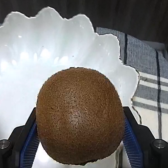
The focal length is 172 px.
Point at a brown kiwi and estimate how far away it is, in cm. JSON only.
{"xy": [79, 114], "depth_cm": 8.7}
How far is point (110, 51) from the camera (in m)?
0.240
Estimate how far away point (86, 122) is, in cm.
8.5
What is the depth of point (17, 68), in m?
0.285
